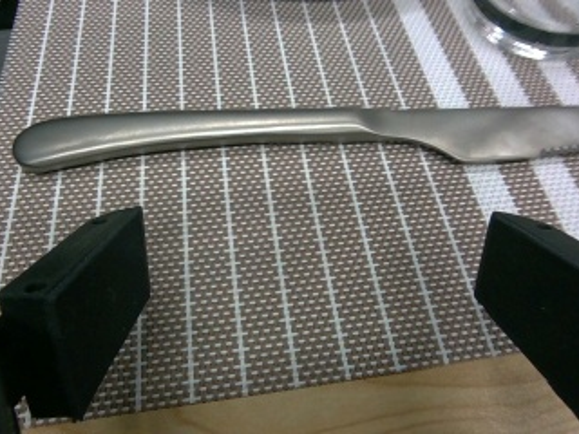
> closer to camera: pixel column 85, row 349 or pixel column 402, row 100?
pixel column 85, row 349
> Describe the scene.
A metal table knife lies across a woven, striped placemat on a wooden surface. Part of a clear, rounded object shows at the top right, and two dark gripper fingers reach in from the left and right edges.
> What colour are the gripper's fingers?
Black
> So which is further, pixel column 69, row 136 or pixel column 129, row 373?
pixel column 69, row 136
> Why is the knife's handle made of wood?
The knife's handle isn't wood; it looks like smooth metal.
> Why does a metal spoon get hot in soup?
Metal conducts heat well, so heat from the soup travels quickly through the spoon.
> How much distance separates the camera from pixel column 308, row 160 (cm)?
12.5
